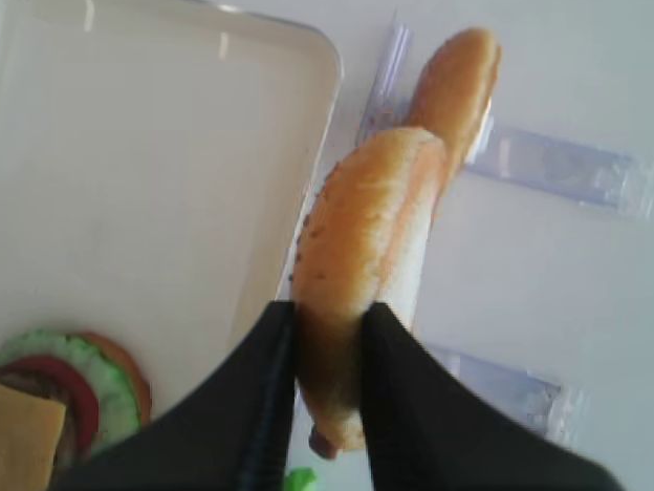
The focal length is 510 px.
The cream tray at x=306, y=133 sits 33.0 centimetres from the camera.
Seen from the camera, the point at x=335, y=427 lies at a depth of 12.8 centimetres.
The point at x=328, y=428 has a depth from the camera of 13.0 centimetres.
